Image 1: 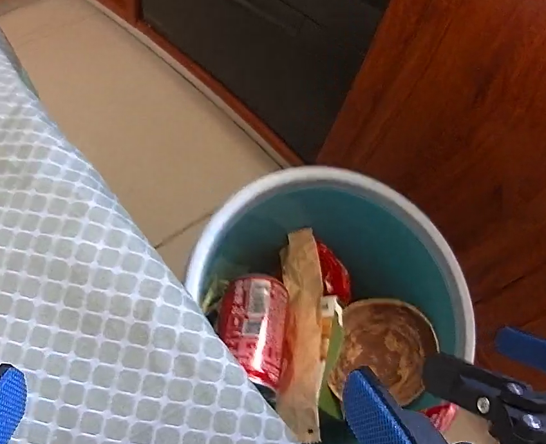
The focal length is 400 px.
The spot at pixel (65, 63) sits 0.872 m from the camera.
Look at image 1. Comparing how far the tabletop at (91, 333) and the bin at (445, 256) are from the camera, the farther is the bin.
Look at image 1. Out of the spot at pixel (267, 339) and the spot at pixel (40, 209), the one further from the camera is the spot at pixel (267, 339).
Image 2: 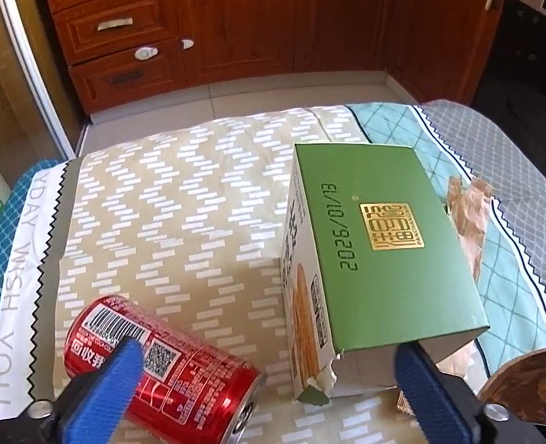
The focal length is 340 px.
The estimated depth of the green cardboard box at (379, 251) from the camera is 0.112 m.
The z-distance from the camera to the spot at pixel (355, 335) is 0.095 m.
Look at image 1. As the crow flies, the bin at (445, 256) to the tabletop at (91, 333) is 0.270 m.
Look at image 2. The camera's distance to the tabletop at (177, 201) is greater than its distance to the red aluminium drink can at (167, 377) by 0.131 m.
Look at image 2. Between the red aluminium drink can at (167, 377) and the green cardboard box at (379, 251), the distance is 0.099 m.
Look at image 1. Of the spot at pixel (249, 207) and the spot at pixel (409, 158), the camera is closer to the spot at pixel (249, 207).
